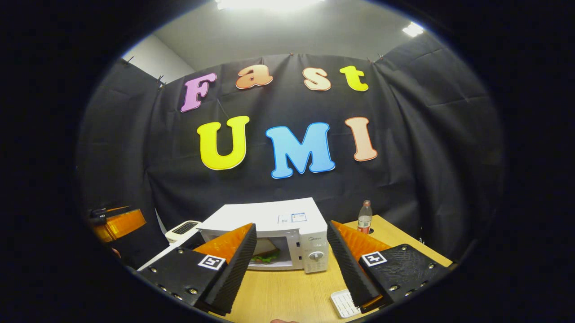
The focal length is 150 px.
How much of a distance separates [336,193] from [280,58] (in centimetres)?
102.8

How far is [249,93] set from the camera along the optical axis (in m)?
0.702

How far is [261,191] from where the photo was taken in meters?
0.729

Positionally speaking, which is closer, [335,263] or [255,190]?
[335,263]

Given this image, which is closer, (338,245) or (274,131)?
(338,245)

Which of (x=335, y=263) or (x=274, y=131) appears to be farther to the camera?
(x=274, y=131)

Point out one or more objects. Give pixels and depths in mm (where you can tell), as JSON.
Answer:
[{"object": "sandwich", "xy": [268, 256], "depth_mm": 428}, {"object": "microwave", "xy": [269, 220], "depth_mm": 416}, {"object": "small white tray", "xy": [343, 303]}, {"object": "plastic bottle", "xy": [364, 217], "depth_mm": 504}]

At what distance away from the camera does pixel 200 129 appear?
26.26 inches

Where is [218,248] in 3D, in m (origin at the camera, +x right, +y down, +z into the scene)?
(-0.054, 0.074, 0.083)

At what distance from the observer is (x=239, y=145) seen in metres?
0.698

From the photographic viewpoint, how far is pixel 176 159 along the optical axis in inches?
24.63

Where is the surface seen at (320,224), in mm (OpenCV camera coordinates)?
(87, 185, 357)

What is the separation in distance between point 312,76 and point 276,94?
28.1cm

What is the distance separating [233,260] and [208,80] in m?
1.029

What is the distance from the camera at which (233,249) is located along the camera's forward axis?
0.286ft

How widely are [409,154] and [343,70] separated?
0.779m

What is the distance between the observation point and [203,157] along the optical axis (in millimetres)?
673

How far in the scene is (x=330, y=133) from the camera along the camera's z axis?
2.420ft
